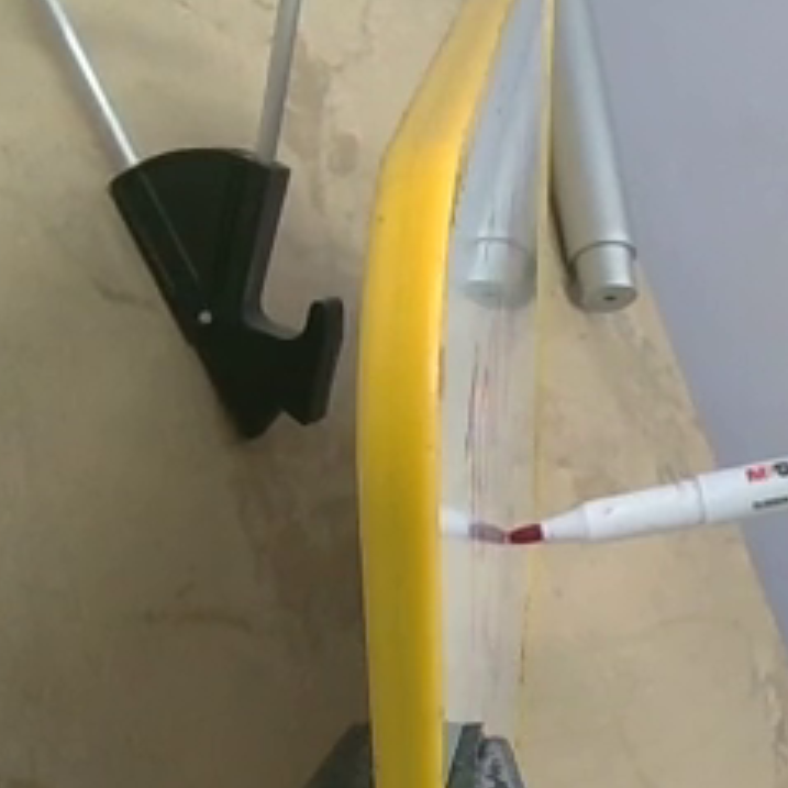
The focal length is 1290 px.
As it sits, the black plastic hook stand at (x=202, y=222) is 3.4 cm tall.
